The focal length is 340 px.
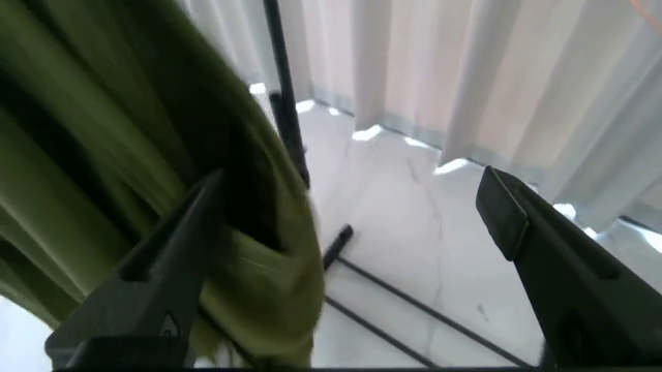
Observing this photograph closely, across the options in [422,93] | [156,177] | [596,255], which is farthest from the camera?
[422,93]

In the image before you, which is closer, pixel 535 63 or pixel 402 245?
pixel 535 63

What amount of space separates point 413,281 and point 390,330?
0.179m

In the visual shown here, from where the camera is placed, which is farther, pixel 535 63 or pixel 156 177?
pixel 535 63

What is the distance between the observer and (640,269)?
3.584ft

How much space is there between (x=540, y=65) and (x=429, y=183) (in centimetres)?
56.0

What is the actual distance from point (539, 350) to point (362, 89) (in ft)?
3.563

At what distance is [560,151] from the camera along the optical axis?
113.7 cm

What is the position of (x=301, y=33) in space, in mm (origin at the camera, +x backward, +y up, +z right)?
(-1439, 654, -116)

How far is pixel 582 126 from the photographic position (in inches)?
39.67

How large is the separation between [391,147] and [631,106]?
0.814 m

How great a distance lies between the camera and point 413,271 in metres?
1.139

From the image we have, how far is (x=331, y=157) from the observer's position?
4.890 feet

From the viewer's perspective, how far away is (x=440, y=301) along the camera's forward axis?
1.072 metres

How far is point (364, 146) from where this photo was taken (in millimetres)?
1517

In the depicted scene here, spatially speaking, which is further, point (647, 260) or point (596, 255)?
point (647, 260)

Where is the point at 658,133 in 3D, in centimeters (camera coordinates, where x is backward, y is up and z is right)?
(-88.2, 13.7, 88.0)

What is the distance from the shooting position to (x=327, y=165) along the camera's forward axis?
4.795 feet

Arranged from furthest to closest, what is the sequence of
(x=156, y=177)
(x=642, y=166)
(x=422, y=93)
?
(x=422, y=93) → (x=642, y=166) → (x=156, y=177)

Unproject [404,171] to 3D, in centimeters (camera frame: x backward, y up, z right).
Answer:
(-141.0, 6.1, 32.1)

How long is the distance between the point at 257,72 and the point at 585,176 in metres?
1.453

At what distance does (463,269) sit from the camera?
1133 mm
